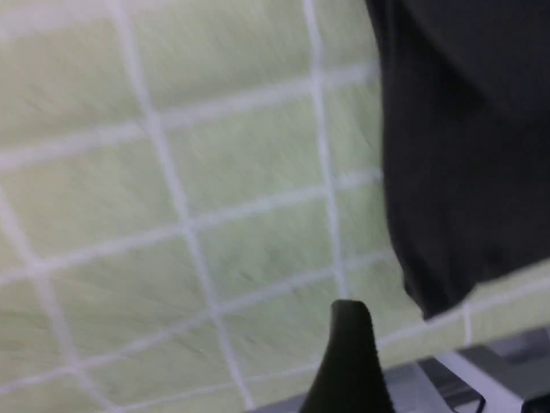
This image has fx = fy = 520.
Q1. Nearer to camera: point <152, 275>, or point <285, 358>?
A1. Point <152, 275>.

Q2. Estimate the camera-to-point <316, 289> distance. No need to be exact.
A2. About 198 mm.

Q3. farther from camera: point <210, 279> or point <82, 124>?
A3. Point <210, 279>.

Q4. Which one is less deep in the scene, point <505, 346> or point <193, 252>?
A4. Point <193, 252>.

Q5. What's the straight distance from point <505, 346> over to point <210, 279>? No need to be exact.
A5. About 152 mm.

